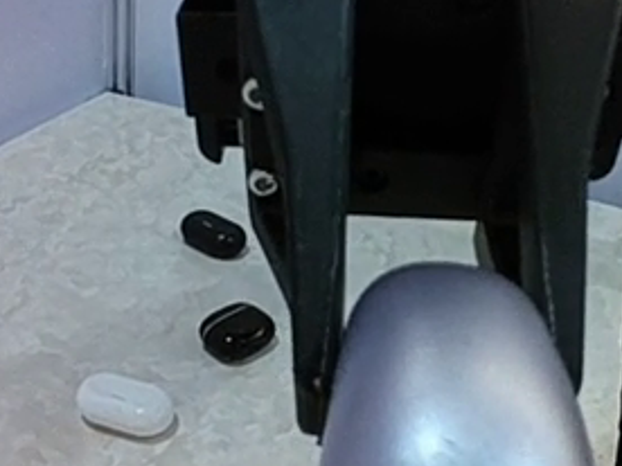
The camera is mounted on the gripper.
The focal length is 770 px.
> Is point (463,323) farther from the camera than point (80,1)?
No
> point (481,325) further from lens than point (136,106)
No
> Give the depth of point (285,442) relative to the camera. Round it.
Approximately 19 inches
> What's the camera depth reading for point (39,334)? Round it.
Approximately 22 inches
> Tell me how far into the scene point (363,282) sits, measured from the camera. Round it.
Approximately 26 inches
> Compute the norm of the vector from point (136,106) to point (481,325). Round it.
Approximately 37 inches
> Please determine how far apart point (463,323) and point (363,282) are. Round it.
Approximately 23 inches
